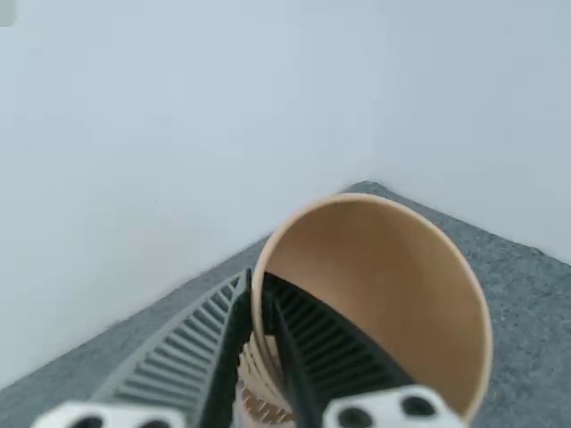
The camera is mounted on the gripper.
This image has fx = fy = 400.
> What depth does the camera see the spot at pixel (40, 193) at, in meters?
roughly 0.376 m
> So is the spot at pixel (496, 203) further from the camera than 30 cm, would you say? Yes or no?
yes
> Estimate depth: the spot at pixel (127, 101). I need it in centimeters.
roughly 39.9 cm
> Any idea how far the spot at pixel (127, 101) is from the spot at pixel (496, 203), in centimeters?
roughly 53.8 cm
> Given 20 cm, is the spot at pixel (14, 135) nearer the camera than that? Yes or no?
no
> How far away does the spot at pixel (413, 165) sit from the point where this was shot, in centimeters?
roughly 70.3 cm
